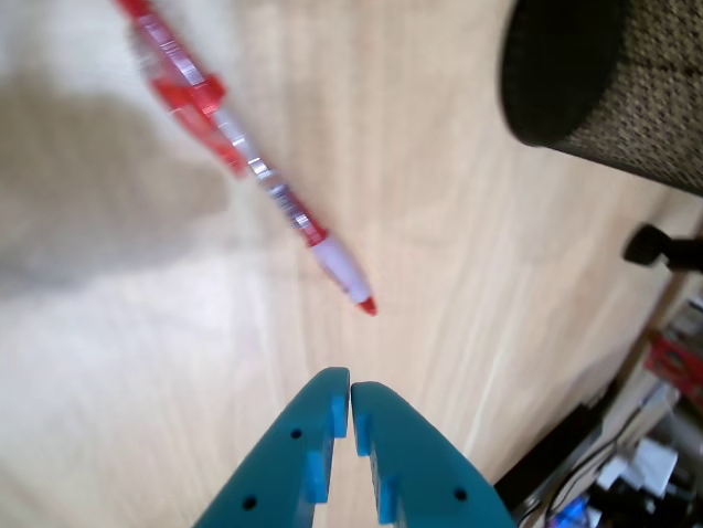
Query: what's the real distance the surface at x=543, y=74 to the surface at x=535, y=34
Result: 21 millimeters
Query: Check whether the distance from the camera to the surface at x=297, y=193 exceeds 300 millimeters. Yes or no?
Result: no
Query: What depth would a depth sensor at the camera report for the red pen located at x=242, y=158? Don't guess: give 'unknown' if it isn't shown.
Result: 162 millimeters
